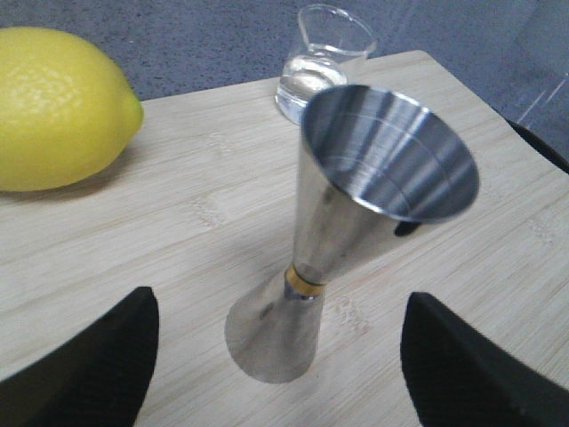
Operator: When the jigger is moved to the lemon, does it go right or left in the photo? Format: JSON
Robot: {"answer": "left"}
Operator: With the lemon as the fixed target, is the jigger moved down or up in the image? Format: JSON
Robot: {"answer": "up"}
